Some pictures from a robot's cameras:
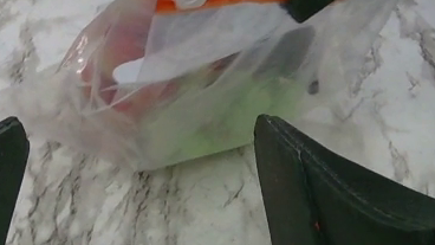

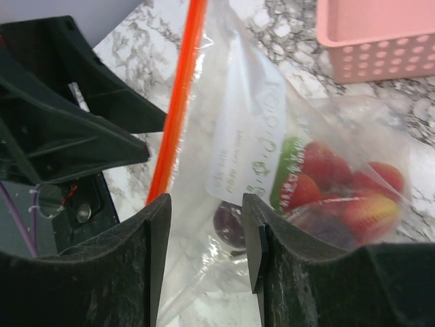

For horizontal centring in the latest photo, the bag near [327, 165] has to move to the left.
